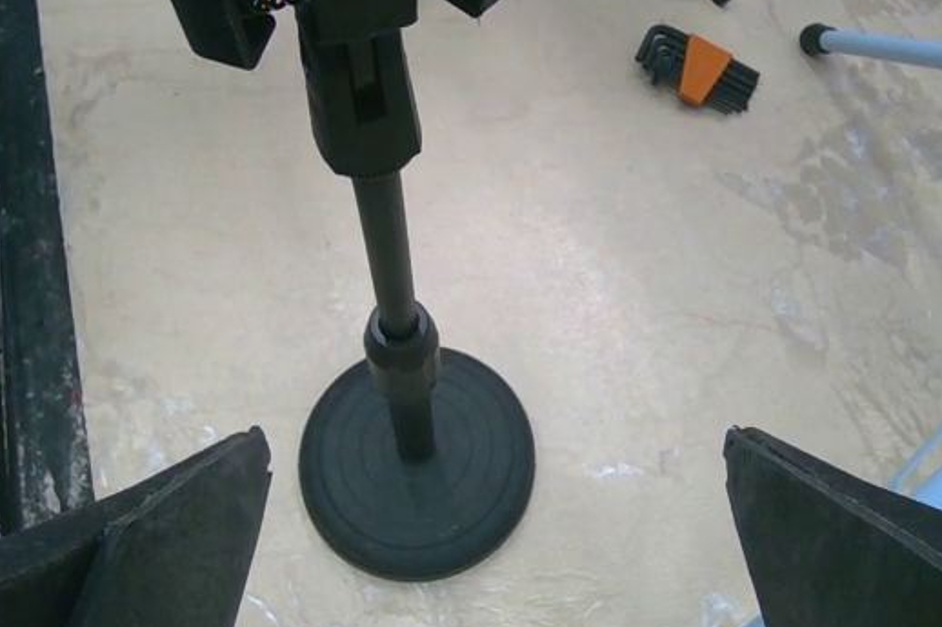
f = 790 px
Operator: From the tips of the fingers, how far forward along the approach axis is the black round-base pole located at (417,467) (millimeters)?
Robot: Approximately 117 millimeters.
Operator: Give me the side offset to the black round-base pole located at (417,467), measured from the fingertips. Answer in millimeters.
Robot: Left 38 millimeters.
